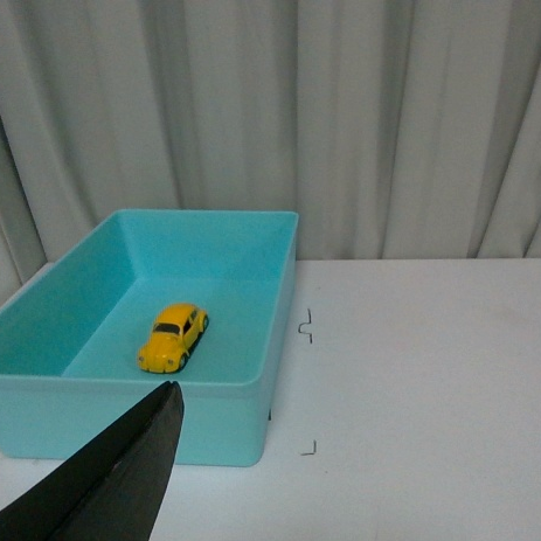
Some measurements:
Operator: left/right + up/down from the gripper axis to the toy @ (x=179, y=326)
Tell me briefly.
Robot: It's 5.9 in left and 7.7 in down.
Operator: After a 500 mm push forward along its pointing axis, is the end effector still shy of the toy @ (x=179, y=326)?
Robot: nope
